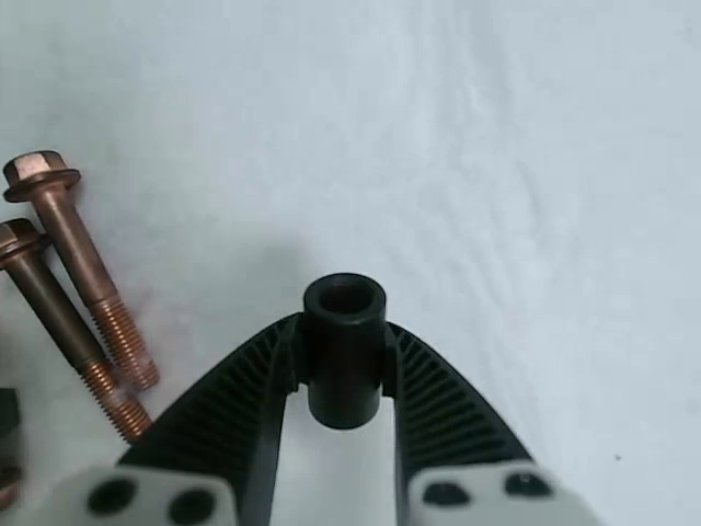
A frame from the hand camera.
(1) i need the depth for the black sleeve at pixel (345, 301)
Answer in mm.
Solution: 131 millimeters
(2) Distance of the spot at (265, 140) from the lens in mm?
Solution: 148 millimeters
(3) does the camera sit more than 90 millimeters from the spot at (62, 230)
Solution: yes
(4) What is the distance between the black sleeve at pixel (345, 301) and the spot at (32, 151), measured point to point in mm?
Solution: 110 millimeters
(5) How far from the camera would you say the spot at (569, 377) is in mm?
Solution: 145 millimeters
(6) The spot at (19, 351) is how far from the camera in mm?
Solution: 158 millimeters
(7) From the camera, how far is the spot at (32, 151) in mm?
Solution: 154 millimeters
